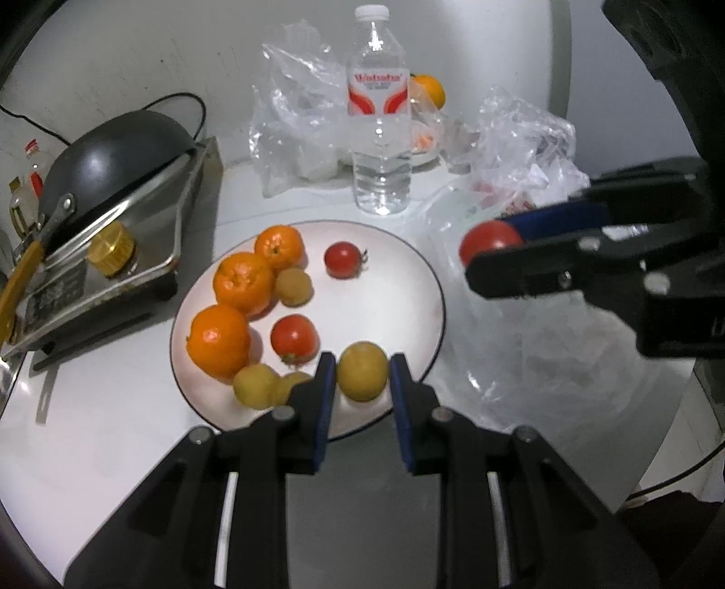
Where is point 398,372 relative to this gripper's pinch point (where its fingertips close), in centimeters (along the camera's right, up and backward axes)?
(1.5, 0.4, 2.6)

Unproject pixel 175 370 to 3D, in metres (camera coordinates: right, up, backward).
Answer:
(-0.107, -0.045, -0.130)

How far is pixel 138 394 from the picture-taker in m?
0.150

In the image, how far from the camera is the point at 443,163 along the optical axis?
40.2cm

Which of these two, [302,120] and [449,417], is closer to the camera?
[449,417]

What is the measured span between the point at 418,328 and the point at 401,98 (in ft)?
0.660

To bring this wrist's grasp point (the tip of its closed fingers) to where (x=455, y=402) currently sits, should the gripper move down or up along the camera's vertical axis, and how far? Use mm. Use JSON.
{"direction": "down", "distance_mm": 26}

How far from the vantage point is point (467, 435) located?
0.066m

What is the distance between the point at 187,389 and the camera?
0.406 ft

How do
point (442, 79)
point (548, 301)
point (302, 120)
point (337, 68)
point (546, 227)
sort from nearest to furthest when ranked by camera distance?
1. point (546, 227)
2. point (548, 301)
3. point (337, 68)
4. point (302, 120)
5. point (442, 79)

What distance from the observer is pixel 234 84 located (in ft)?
1.273

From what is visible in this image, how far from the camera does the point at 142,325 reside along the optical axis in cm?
19.8

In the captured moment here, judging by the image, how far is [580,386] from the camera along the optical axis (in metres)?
0.133

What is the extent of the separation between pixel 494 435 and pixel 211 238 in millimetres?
322

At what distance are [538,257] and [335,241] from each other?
0.170 m

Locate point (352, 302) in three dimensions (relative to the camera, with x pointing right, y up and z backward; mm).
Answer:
(-5, -7, -194)

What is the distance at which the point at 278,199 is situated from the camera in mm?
341

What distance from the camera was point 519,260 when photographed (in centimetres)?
7.9

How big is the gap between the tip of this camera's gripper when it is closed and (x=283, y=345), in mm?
45

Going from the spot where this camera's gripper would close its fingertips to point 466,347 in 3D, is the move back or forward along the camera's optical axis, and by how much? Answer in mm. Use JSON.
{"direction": "forward", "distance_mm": 34}

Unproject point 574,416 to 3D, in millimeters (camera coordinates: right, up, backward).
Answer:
(131, -76, -119)

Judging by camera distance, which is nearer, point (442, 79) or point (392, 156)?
point (392, 156)

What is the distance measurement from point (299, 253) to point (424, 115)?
30.0 centimetres

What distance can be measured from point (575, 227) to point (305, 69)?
0.963ft

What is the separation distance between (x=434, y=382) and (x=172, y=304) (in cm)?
23.0

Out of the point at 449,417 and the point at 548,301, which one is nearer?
the point at 449,417

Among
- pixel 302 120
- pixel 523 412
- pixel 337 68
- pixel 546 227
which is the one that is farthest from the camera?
pixel 302 120
